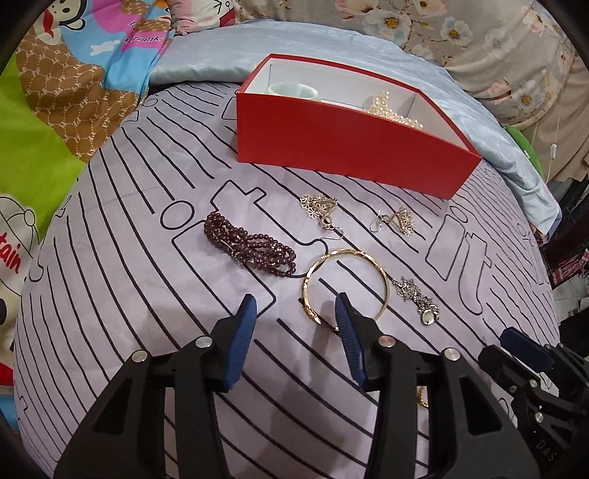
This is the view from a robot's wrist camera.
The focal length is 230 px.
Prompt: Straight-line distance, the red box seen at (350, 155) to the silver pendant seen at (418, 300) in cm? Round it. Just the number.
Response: 13

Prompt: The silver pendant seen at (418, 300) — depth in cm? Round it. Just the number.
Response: 14

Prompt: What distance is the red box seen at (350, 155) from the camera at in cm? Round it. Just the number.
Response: 17

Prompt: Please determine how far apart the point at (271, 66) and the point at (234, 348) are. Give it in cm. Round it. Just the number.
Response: 33

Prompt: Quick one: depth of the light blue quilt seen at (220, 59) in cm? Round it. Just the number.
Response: 27

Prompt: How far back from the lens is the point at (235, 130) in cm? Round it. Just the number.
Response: 21

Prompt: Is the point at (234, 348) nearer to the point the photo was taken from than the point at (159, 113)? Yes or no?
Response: yes

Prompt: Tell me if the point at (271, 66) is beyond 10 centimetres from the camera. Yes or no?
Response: yes

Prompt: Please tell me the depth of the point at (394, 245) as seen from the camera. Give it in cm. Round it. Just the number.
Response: 16

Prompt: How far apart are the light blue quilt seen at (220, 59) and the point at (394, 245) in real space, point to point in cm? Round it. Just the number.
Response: 37

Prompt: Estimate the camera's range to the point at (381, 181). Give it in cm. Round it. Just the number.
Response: 20

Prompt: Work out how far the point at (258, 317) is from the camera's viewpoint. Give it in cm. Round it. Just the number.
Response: 12

